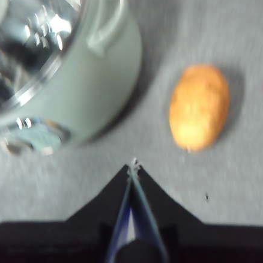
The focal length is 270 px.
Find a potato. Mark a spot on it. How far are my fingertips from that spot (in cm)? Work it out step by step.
Where the fingertips would meet: pixel (134, 170), depth ≈ 13.4 cm
Potato: pixel (198, 107), depth ≈ 26.1 cm
Ahead = object depth - fingertip depth = 26.1 - 13.4 = 12.7 cm
Right of the fingertips ≈ 6.2 cm
Down from the fingertips ≈ -3.6 cm
Total distance = sqrt(ahead^2 + right^2 + down^2) = sqrt(12.7^2 + 6.2^2 + (-3.6)^2) = 14.6 cm
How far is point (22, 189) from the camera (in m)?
0.420
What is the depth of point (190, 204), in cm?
28.8
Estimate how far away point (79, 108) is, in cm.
30.2
